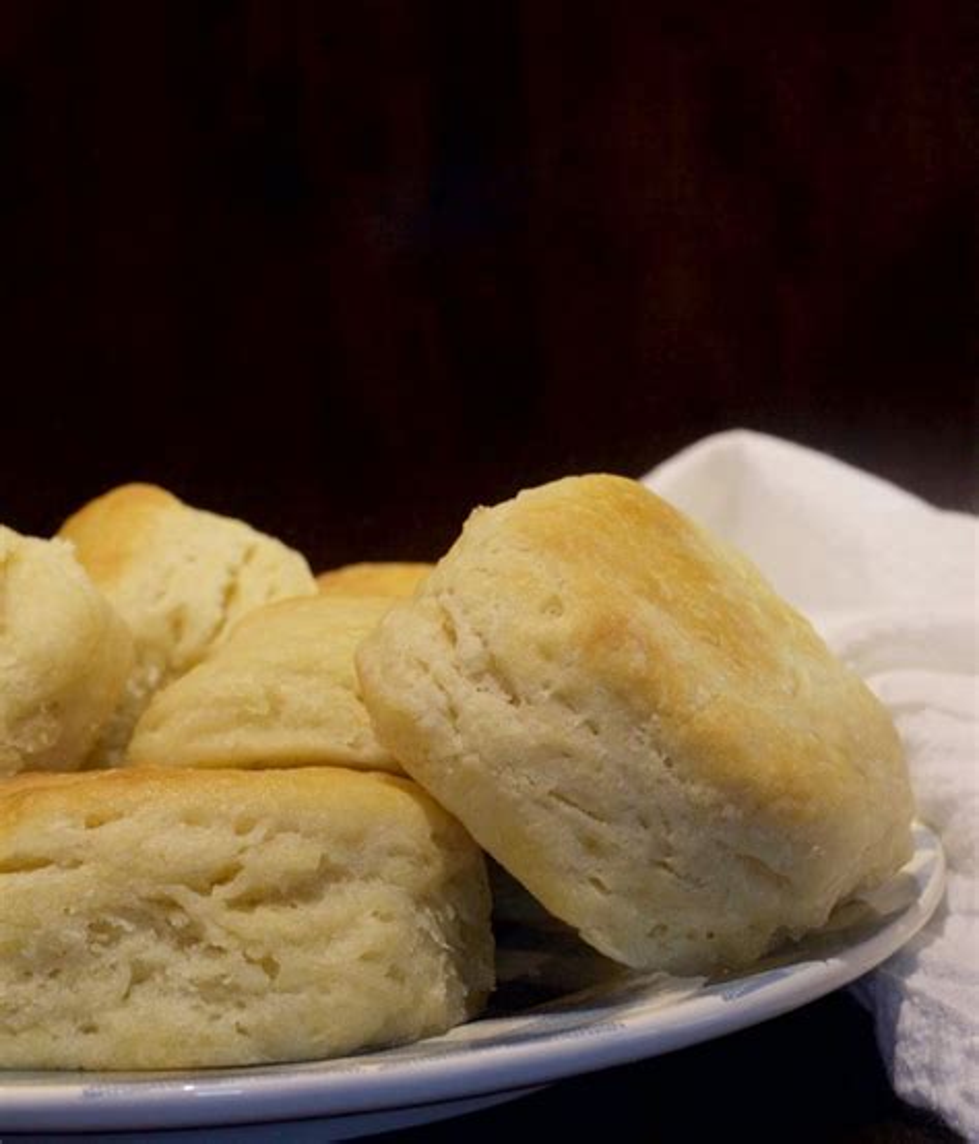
Under 20 centimetres from the camera, the biscuit located at (639, 727)? Return a boolean.
False

I need to know: is the spot at pixel (228, 593) nearer the camera than the spot at pixel (575, 637) is? Return a boolean.
False

More than 20 centimetres between the camera and the spot at pixel (564, 820)? Return a boolean.
True

